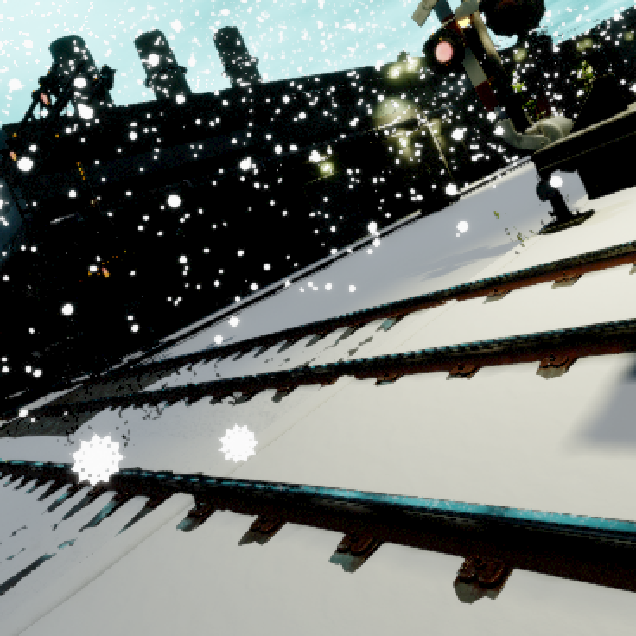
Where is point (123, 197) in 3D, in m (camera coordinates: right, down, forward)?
(-9.09, -5.71, 25.01)

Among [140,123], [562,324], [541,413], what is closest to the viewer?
[541,413]

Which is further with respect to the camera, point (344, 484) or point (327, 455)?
point (327, 455)

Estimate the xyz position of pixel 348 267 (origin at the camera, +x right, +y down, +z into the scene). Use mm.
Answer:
(1192, -2180, 22128)

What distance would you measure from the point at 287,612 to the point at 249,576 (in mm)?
479

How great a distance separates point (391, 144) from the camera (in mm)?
38172

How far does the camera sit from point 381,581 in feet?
8.80

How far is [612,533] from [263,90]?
1282 inches

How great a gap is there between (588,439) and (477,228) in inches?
538

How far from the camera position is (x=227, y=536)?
147 inches

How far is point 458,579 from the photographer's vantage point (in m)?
2.46

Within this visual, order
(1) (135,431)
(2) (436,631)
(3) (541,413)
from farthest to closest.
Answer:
(1) (135,431)
(3) (541,413)
(2) (436,631)

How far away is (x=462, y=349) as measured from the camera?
4.68 meters

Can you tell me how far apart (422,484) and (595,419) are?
3.30 ft

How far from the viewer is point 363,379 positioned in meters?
5.69

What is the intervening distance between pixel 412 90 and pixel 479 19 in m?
35.7

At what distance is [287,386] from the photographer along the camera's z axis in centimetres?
666

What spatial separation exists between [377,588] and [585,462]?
1144mm

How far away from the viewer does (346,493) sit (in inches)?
124

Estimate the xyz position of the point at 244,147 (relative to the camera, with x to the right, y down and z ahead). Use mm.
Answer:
(-4106, -9585, 29588)

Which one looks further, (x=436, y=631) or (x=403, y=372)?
(x=403, y=372)

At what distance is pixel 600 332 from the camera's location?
381cm
